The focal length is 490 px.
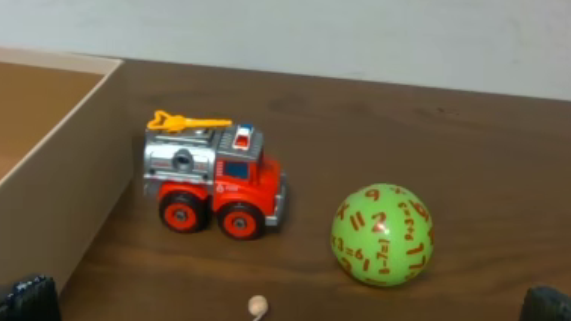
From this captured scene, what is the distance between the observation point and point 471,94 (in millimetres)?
613

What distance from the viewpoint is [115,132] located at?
0.359 metres

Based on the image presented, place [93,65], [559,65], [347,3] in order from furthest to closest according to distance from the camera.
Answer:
[559,65] → [347,3] → [93,65]

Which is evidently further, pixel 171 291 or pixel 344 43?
pixel 344 43

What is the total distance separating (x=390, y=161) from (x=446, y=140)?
0.285 ft

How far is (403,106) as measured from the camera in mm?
565

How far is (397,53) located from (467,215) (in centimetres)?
25.7

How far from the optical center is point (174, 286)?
1.035 ft

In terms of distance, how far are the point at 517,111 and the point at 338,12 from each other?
24.6 centimetres

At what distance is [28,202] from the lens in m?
0.249

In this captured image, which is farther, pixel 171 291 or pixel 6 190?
pixel 171 291

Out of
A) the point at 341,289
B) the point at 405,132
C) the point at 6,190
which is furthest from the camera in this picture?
the point at 405,132

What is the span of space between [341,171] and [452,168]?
110 millimetres

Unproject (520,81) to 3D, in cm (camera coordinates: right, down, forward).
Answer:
(29.5, -10.0, 61.2)

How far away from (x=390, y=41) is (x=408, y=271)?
0.355 m

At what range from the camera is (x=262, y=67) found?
1.993 ft

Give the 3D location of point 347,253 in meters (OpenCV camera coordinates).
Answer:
(0.039, 0.058, 0.311)

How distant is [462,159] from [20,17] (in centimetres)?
53.0

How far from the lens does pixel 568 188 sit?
0.458m

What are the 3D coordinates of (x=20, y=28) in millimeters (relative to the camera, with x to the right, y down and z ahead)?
(-322, -161, 587)

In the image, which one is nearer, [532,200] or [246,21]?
[532,200]

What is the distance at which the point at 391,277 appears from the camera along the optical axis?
30.8 cm

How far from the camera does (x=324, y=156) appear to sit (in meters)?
0.460
